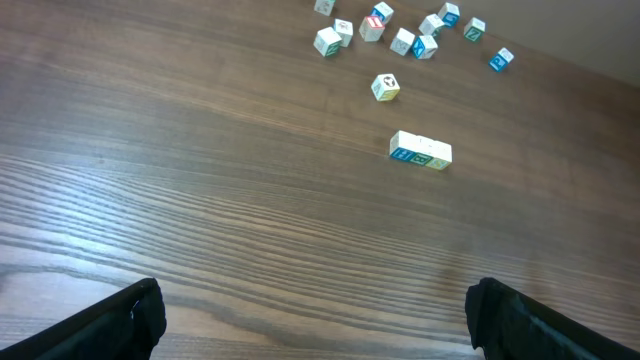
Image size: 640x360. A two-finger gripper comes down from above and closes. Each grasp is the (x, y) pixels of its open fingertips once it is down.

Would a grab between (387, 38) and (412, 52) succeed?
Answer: Yes

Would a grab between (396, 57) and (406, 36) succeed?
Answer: Yes

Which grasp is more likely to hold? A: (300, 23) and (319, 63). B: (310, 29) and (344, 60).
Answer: B

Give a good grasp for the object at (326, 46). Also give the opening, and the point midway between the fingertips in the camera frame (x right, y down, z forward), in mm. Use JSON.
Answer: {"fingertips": [[330, 22], [336, 61]], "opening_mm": 88, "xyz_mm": [21, -238, 550]}

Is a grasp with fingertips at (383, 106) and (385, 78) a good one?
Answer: Yes

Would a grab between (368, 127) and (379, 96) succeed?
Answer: No

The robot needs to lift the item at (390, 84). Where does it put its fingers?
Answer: [[367, 77], [390, 107]]

